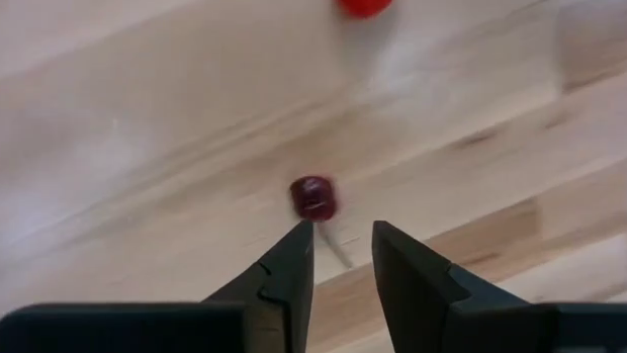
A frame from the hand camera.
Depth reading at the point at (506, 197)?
About 161 millimeters.

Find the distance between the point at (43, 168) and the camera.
About 129 millimeters.

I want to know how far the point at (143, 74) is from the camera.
About 123 millimeters.

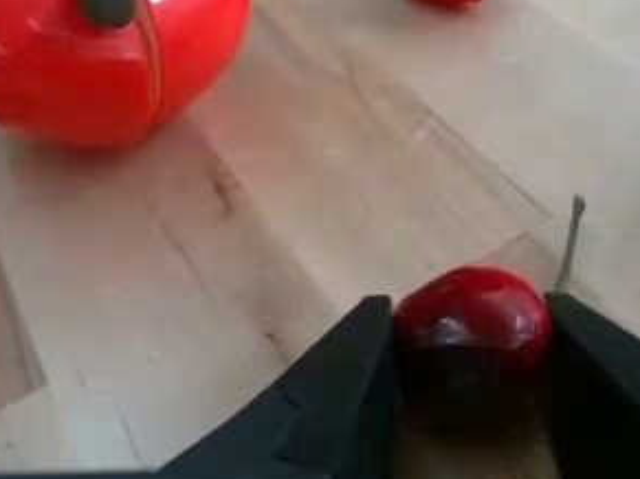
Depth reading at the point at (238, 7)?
About 139 millimeters.

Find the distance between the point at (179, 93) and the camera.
About 136 millimeters.

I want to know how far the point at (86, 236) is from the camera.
About 137 millimeters.

